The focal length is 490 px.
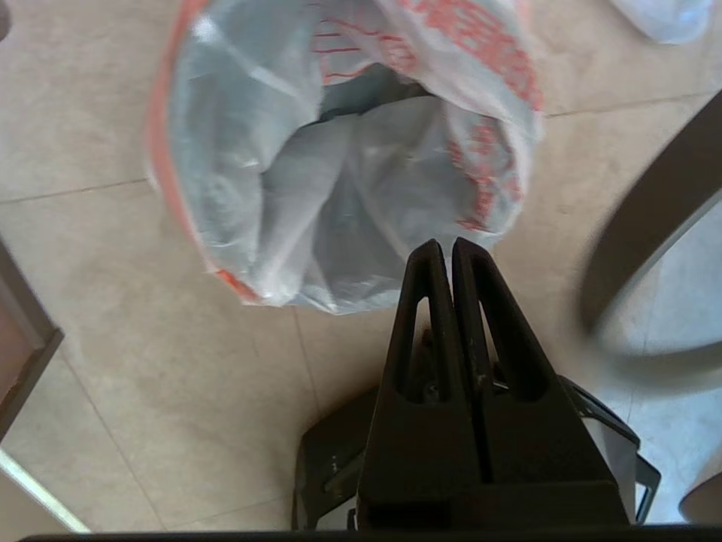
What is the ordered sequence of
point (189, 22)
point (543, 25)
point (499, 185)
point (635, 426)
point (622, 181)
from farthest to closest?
point (635, 426), point (622, 181), point (543, 25), point (499, 185), point (189, 22)

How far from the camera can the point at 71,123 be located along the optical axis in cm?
55.6

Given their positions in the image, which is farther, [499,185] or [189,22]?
[499,185]

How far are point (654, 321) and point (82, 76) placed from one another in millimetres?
924

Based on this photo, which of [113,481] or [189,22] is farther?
[113,481]

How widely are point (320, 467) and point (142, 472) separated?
0.321 meters

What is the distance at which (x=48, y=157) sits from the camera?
0.568m

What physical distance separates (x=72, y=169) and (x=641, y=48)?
726 mm

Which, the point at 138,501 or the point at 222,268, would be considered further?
the point at 138,501

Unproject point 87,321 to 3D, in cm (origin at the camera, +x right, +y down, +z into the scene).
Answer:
(-35.6, 6.7, 66.8)

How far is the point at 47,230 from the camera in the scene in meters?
0.605

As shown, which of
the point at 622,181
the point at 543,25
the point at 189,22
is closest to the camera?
the point at 189,22

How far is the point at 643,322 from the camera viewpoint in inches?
32.93

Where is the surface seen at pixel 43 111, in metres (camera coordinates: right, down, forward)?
(-0.334, -0.169, 0.546)

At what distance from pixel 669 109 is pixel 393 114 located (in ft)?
1.554

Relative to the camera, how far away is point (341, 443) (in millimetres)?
700

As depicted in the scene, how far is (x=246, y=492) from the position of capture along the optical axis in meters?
0.867

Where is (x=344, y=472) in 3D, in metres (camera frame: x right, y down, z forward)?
(-0.021, 0.263, 0.636)

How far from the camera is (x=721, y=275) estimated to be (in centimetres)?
81.8

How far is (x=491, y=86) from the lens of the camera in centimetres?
30.5

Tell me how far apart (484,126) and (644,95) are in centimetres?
47.0

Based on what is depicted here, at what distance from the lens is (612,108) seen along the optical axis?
65.9 centimetres

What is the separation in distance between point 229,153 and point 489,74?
7.37 inches
